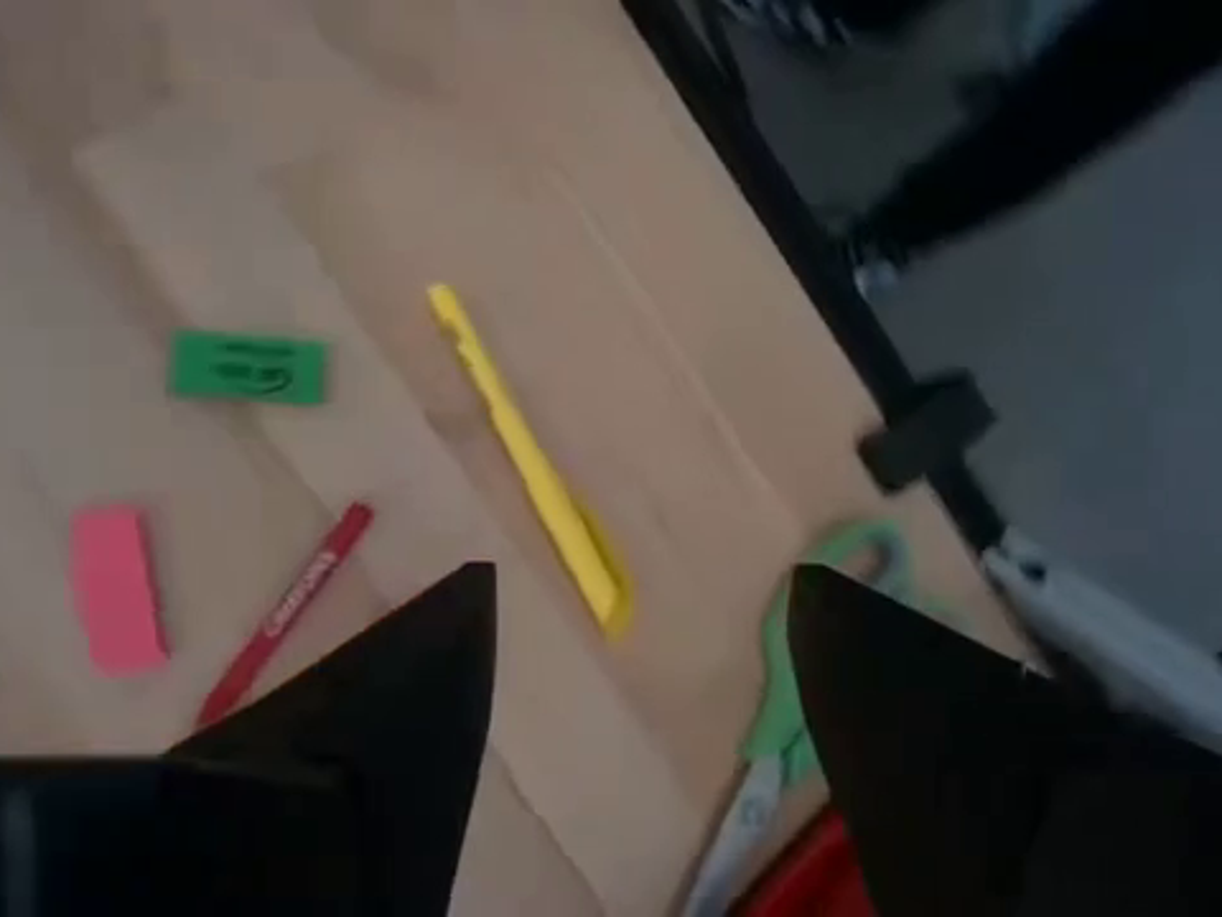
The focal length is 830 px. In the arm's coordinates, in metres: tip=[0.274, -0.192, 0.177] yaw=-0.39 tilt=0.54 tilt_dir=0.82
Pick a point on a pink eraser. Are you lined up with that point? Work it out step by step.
Pink eraser: at (115, 587)
Spot straight below the gripper: (504, 599)
Error right in the image ≈ -0.122 m
Error up in the image ≈ 0.004 m
Image right, in the arm's axes = (cos(yaw), sin(yaw)) = (cos(-0.39), sin(-0.39)) = (0.925, -0.380)
Image up, in the arm's axes = (-sin(yaw), cos(yaw)) = (0.380, 0.925)
Move = error right × image right + error up × image up = -0.122 × (0.925, -0.380) + 0.004 × (0.380, 0.925) = (-0.111, 0.050) m
Goal = tip + move = (0.274, -0.192) + (-0.111, 0.050) = (0.163, -0.142) m
Distance to move = √((-0.111)² + 0.050²) = 0.122 m
Lined up (within 0.02 m)? 0.122 ≥ 0.02, so no
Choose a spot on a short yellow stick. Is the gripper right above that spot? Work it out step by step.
Short yellow stick: at (530, 459)
Spot straight below the gripper: (504, 599)
Error right in the image ≈ 0.007 m
Error up in the image ≈ 0.047 m
Image right, in the arm's axes = (cos(yaw), sin(yaw)) = (cos(-0.39), sin(-0.39)) = (0.925, -0.380)
Image up, in the arm's axes = (-sin(yaw), cos(yaw)) = (0.380, 0.925)
Move = error right × image right + error up × image up = 0.007 × (0.925, -0.380) + 0.047 × (0.380, 0.925) = (0.024, 0.041) m
Goal = tip + move = (0.274, -0.192) + (0.024, 0.041) = (0.298, -0.151) m
Distance to move = √(0.024² + 0.041²) = 0.048 m
Lined up (within 0.02 m)? 0.048 ≥ 0.02, so no
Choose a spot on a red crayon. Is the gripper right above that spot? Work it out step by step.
Red crayon: at (286, 612)
Spot straight below the gripper: (504, 599)
Error right in the image ≈ -0.072 m
Error up in the image ≈ -0.005 m
Image right, in the arm's axes = (cos(yaw), sin(yaw)) = (cos(-0.39), sin(-0.39)) = (0.925, -0.380)
Image up, in the arm's axes = (-sin(yaw), cos(yaw)) = (0.380, 0.925)
Move = error right × image right + error up × image up = -0.072 × (0.925, -0.380) + (-0.005) × (0.380, 0.925) = (-0.068, 0.023) m
Goal = tip + move = (0.274, -0.192) + (-0.068, 0.023) = (0.206, -0.169) m
Distance to move = √((-0.068)² + 0.023²) = 0.072 m
Lined up (within 0.02 m)? 0.072 ≥ 0.02, so no
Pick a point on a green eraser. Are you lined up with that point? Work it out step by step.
Green eraser: at (250, 370)
Spot straight below the gripper: (504, 599)
Error right in the image ≈ -0.085 m
Error up in the image ≈ 0.073 m
Image right, in the arm's axes = (cos(yaw), sin(yaw)) = (cos(-0.39), sin(-0.39)) = (0.925, -0.380)
Image up, in the arm's axes = (-sin(yaw), cos(yaw)) = (0.380, 0.925)
Move = error right × image right + error up × image up = -0.085 × (0.925, -0.380) + 0.073 × (0.380, 0.925) = (-0.051, 0.100) m
Goal = tip + move = (0.274, -0.192) + (-0.051, 0.100) = (0.223, -0.092) m
Distance to move = √((-0.051)² + 0.100²) = 0.112 m
Lined up (within 0.02 m)? 0.112 ≥ 0.02, so no
